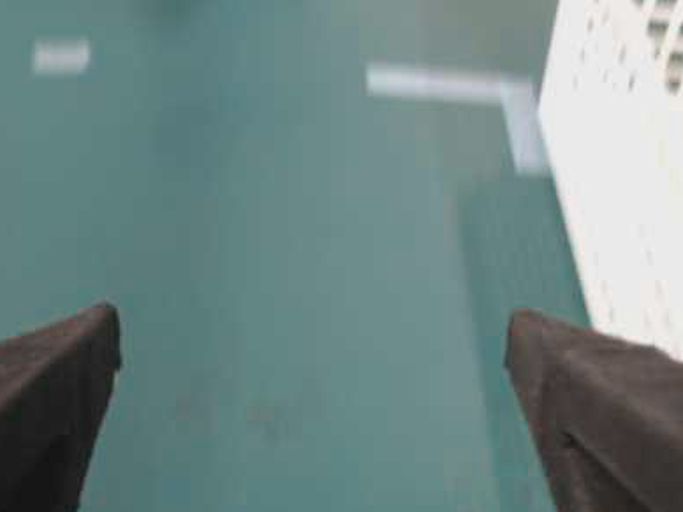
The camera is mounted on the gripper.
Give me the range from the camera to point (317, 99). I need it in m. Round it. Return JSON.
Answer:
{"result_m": 0.57}
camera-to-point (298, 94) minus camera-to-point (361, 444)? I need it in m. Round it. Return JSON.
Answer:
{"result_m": 0.15}
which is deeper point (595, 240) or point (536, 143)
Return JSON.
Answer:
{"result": "point (536, 143)"}
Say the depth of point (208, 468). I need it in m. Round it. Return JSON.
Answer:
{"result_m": 0.41}
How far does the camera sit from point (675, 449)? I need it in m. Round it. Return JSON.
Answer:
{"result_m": 0.10}
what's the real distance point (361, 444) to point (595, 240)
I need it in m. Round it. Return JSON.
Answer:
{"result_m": 0.14}
